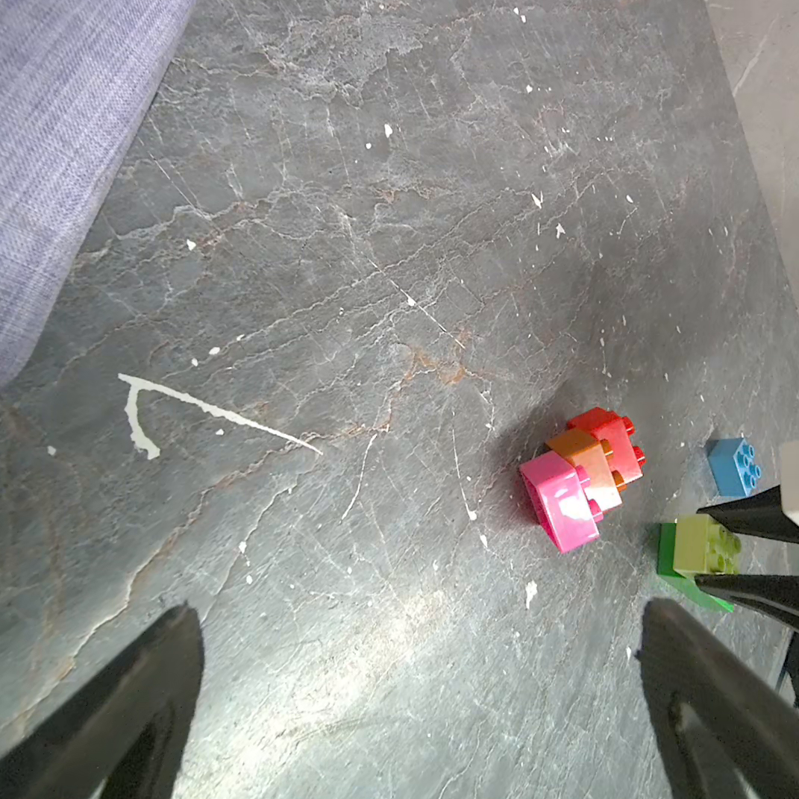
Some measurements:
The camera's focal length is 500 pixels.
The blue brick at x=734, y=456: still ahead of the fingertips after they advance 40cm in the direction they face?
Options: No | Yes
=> No
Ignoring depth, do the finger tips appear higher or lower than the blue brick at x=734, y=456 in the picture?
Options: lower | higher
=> lower
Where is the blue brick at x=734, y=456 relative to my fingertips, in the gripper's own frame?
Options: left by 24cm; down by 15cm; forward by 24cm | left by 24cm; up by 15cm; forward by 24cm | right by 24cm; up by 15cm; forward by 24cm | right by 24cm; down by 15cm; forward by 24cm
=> right by 24cm; down by 15cm; forward by 24cm
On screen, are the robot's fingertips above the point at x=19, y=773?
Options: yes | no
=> yes
